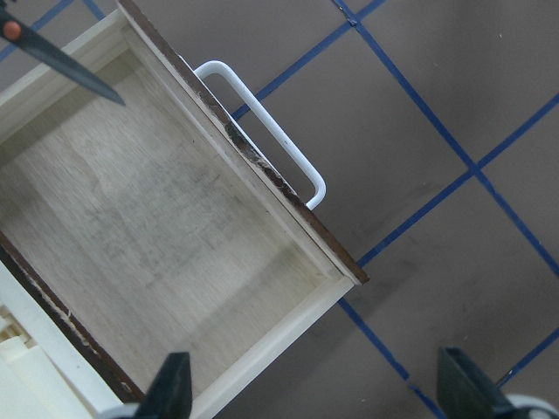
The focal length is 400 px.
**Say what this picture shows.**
An open, shallow wooden box or drawer with a white handle on its side sits on a dark grey surface marked with blue lines.

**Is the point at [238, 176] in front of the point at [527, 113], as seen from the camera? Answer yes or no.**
Yes

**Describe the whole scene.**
A shallow, pale wooden box or drawer with brown edges lies at an angle on a dark grey surface crossed by blue lines, with a white handle on its outer side. A dark, pointed blade-like object with an orange spot reaches in over the box from the top left, and some white and cream items are partly visible at the lower left. Dark gripper tips show at the bottom edge.

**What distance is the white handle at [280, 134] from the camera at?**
Around 37.7 cm

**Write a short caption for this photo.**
An open wooden box with a white handle on a blue-lined grey surface.

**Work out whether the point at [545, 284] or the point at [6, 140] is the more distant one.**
The point at [545, 284]

